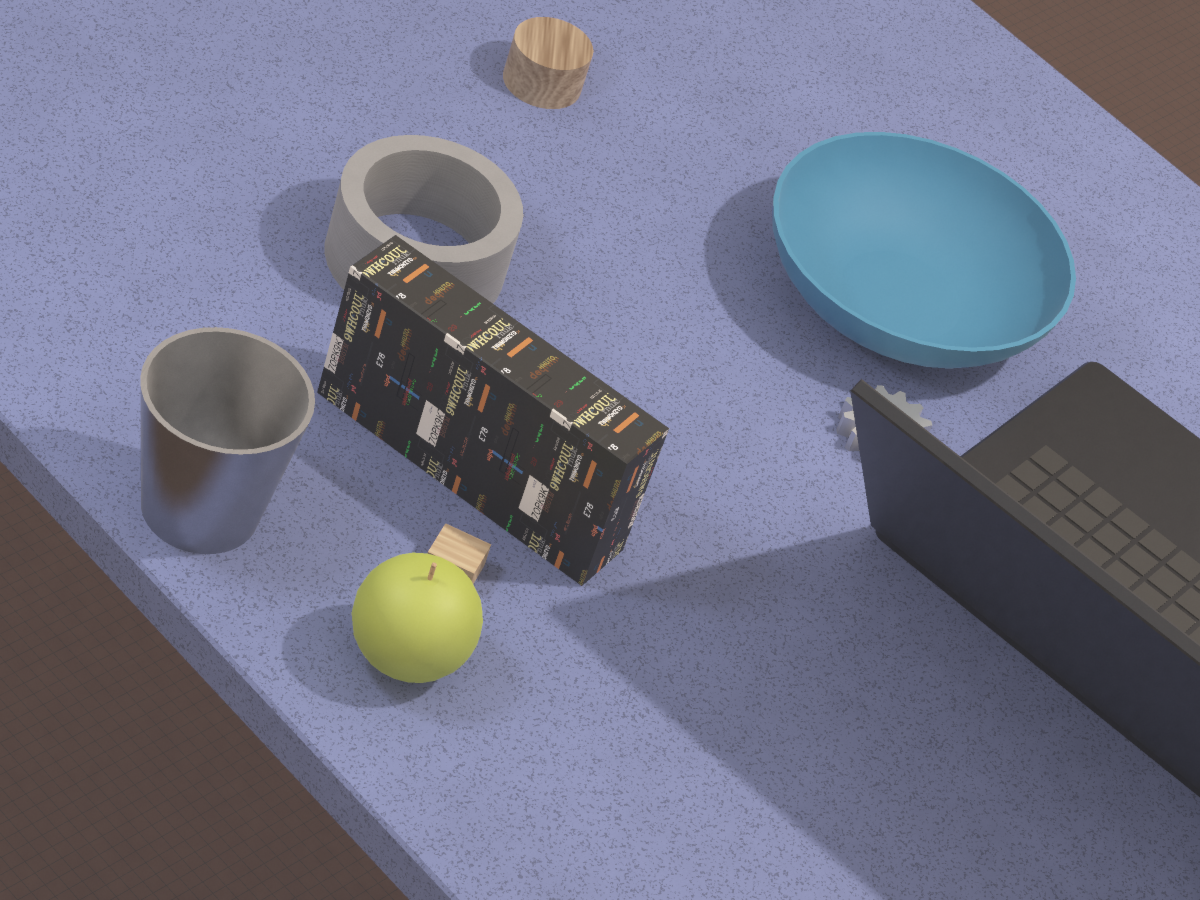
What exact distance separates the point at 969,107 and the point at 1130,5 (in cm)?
134.9

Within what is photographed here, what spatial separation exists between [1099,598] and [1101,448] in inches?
12.06

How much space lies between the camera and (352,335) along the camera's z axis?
161.6 cm

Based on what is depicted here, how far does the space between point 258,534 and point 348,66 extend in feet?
1.241

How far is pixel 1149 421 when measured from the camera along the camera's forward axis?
178.6 cm

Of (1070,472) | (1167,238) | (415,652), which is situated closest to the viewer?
(415,652)

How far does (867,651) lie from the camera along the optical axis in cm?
162.6

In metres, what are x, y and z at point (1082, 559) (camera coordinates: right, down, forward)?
(0.222, 0.050, 1.455)

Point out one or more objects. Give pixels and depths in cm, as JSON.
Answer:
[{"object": "cup", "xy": [221, 410], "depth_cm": 157.4}, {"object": "bowl", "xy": [920, 250], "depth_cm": 185.2}]

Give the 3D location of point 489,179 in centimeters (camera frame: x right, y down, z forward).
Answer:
(-6.0, -14.8, 173.3)

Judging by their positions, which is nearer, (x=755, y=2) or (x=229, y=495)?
(x=229, y=495)

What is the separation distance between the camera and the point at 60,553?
239.6 centimetres

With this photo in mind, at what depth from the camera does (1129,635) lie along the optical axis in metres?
1.477

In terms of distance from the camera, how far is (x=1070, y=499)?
5.655ft

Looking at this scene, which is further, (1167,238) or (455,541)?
(1167,238)

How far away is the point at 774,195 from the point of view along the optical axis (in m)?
1.783

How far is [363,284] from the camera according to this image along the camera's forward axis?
159.2cm

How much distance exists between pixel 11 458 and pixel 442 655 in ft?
0.848
